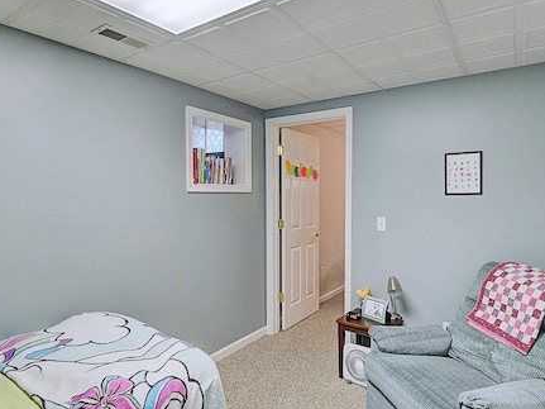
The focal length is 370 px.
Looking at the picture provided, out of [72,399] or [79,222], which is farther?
[79,222]

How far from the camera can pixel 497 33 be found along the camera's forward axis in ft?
6.52

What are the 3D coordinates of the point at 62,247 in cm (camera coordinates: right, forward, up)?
(-124, 217, -25)

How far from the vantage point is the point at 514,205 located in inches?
103

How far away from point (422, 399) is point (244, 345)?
2023 millimetres

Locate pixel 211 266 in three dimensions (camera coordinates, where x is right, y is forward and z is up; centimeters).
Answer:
(-53, 319, -53)

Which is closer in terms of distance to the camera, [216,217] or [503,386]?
[503,386]

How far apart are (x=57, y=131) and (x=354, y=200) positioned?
7.73 ft

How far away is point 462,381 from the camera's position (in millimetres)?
1969

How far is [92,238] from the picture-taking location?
2.32 meters

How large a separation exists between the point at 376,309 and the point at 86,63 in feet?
8.81

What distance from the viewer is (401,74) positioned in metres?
2.66

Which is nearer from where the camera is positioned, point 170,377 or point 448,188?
point 170,377

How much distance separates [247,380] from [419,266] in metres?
1.63

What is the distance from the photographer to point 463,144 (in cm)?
278

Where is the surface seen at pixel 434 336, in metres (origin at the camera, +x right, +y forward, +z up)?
(1.05, 2.41, -0.85)

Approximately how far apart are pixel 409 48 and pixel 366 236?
1.62 m

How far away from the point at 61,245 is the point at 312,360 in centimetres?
220

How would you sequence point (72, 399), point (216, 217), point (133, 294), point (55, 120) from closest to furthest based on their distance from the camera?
point (72, 399) < point (55, 120) < point (133, 294) < point (216, 217)

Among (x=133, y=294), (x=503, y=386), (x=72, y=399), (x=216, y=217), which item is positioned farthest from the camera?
(x=216, y=217)

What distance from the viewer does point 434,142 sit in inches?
114

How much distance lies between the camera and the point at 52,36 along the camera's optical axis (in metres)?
2.00

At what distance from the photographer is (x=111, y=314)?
7.11 ft
